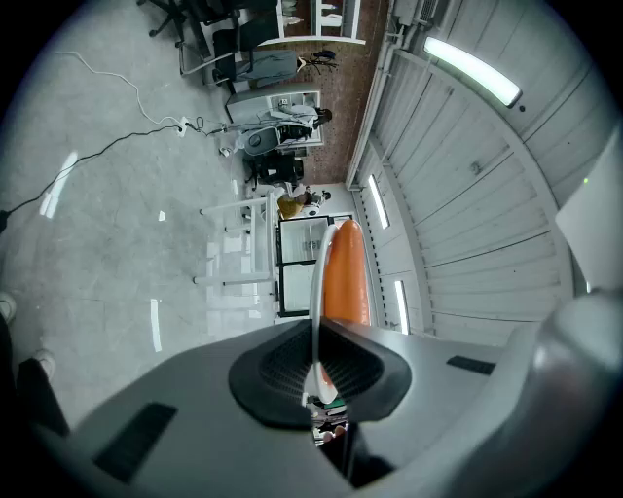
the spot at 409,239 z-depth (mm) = 2243
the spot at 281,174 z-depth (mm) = 2562
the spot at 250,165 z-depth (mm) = 2689
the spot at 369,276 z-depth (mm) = 3995
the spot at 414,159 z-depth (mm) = 1934
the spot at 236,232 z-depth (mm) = 2072
